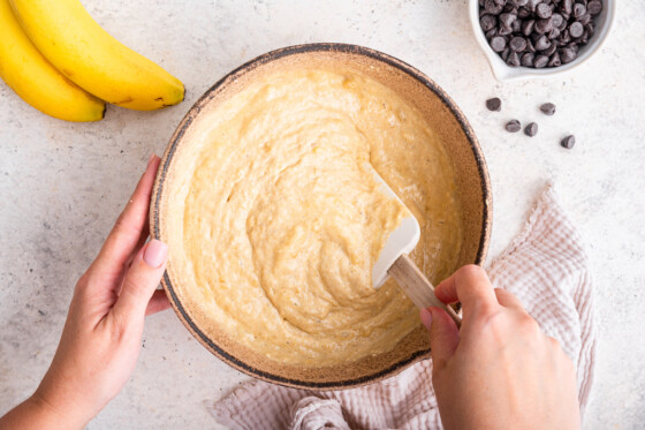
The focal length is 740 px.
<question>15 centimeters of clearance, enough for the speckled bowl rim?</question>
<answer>no</answer>
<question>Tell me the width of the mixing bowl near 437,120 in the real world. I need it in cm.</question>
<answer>22.1 centimeters</answer>
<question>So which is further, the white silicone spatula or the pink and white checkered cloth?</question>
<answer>the pink and white checkered cloth</answer>
